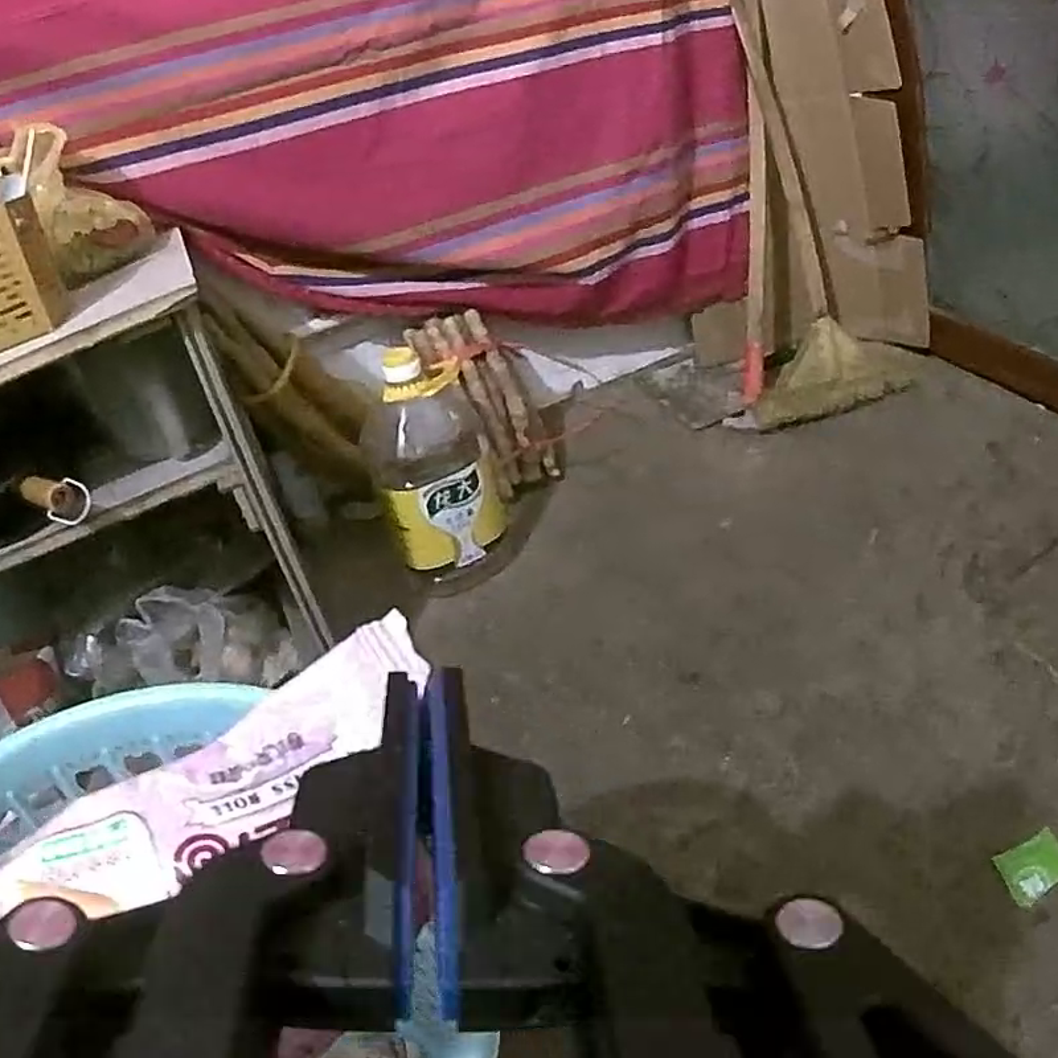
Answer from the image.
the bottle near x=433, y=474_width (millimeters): 151
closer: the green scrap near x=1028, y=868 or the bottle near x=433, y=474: green scrap
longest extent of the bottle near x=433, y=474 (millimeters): 311
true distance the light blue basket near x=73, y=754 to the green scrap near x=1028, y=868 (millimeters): 800
